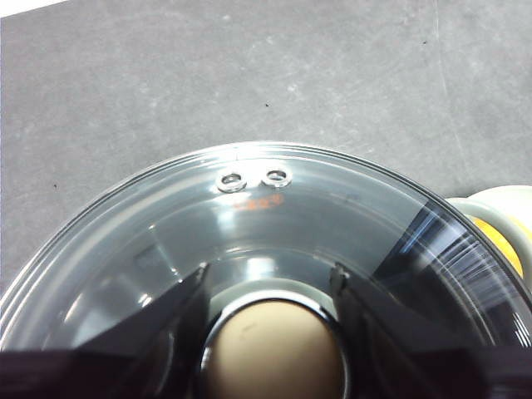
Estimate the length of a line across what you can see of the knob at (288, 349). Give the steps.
True size ≈ 3.4 cm
Opposite edges: (209, 349), (341, 349)
Size in the image = 341 - 209 = 132 px
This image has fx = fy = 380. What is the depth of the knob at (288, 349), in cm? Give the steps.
Depth = focal length * true size / size in the image = 380 * 3.4 / 132 = 9.8 cm
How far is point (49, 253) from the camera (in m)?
0.151
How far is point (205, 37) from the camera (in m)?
0.475
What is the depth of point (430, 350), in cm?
7.4
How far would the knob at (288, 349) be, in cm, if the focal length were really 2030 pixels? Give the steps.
Depth = focal length * true size / size in the image = 2030 * 3.4 / 132 = 52.3 cm
